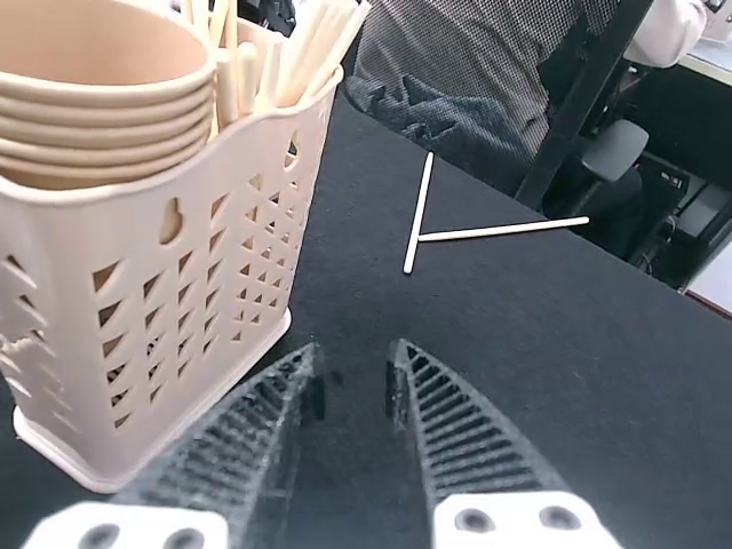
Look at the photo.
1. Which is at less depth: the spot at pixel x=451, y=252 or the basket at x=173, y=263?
basket at x=173, y=263
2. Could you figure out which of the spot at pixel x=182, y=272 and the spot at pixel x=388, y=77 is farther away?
spot at pixel x=388, y=77
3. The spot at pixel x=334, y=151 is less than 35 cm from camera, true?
no
